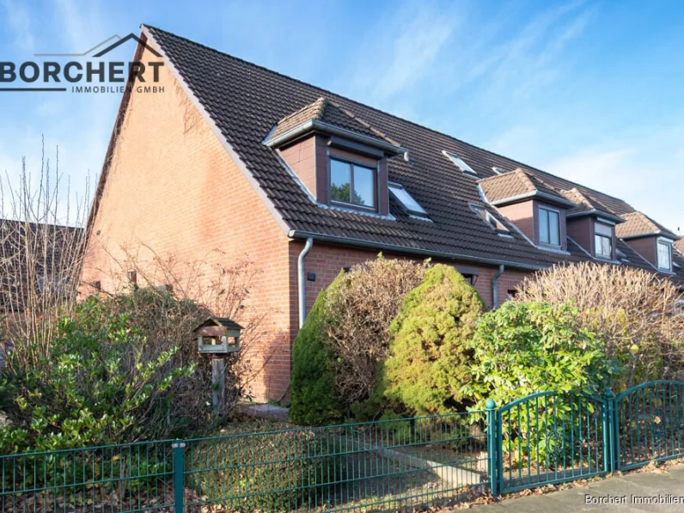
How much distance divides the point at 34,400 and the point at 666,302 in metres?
9.37

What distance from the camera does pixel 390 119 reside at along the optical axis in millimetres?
19084

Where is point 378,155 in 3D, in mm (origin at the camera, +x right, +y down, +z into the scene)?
(796, -2191, 12308)

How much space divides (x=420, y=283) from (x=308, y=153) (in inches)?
171

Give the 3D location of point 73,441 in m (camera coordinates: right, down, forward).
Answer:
(-2.64, 1.82, 5.58)

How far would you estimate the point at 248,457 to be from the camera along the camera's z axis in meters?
5.29

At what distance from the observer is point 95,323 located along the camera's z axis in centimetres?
748

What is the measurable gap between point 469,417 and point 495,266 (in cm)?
788

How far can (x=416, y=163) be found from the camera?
53.7 feet

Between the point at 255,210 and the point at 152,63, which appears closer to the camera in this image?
the point at 255,210

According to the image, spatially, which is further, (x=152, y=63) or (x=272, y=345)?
(x=152, y=63)

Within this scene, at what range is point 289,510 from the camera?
5.12 metres

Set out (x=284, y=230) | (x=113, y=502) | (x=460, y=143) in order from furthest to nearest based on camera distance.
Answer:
(x=460, y=143)
(x=284, y=230)
(x=113, y=502)

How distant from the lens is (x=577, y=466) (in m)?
6.52

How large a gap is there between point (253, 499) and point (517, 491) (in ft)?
8.78

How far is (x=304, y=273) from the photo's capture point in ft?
33.3

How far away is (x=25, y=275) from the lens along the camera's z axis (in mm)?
7150

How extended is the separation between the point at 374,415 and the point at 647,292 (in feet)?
16.4

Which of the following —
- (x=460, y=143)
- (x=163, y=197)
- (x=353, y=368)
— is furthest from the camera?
(x=460, y=143)

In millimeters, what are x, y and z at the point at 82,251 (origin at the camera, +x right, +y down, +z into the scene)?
(-3550, -71, 7768)

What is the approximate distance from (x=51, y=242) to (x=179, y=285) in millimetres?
3141

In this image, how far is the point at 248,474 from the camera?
16.5 feet

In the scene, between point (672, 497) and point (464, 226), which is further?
point (464, 226)
